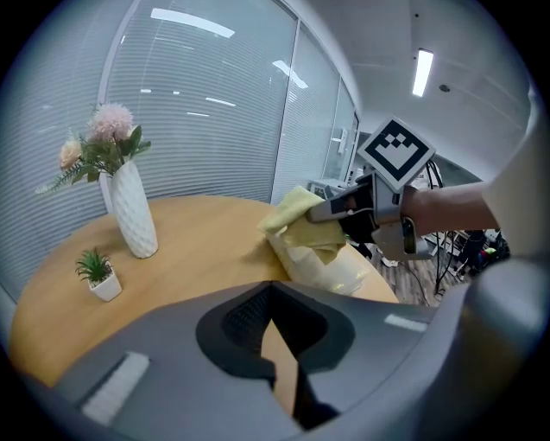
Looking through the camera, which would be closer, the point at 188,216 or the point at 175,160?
the point at 188,216

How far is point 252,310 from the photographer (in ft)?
0.254

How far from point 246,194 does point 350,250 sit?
780 mm

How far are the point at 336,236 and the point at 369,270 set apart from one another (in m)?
0.210

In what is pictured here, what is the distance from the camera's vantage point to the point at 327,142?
1624 mm

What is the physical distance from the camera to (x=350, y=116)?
2.047 m

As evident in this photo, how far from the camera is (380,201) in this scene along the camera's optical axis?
0.117 m

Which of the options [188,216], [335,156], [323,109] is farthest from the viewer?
[335,156]

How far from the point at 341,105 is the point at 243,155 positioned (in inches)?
81.12

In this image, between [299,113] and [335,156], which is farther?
[335,156]

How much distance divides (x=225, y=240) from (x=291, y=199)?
205mm

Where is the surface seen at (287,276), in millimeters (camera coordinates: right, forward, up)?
(25, 254, -114)

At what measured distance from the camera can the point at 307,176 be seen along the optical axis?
5.104 feet

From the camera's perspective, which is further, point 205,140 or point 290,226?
point 205,140

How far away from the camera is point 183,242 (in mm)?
286

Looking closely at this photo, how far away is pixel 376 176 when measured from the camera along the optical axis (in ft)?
0.382

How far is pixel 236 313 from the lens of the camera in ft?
0.207

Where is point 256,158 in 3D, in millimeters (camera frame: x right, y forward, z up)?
(-128, 871, 442)

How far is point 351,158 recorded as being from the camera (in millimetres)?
3220

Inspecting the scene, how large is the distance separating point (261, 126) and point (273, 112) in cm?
16.4

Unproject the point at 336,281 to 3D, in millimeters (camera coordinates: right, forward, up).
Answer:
(106, 202, -105)

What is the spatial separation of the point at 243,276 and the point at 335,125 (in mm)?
2312

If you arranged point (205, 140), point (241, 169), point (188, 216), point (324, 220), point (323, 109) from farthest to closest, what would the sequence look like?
point (323, 109)
point (241, 169)
point (205, 140)
point (188, 216)
point (324, 220)
